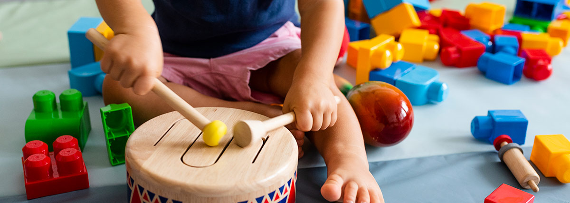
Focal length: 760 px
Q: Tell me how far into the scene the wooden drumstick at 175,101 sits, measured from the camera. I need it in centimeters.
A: Somewhere near 65.4 cm.
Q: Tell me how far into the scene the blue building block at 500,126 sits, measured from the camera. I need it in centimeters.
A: Somewhere near 80.0 cm.
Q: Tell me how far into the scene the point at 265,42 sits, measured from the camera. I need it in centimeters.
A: Somewhere near 85.8 cm.
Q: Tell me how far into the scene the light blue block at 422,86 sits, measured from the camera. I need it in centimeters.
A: Somewhere near 89.2 cm.
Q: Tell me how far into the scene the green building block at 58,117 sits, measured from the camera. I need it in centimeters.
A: Somewhere near 77.1 cm.
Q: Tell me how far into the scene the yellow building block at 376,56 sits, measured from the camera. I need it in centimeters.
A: Somewhere near 92.7 cm.
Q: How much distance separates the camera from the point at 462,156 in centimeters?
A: 79.1 cm, roughly.
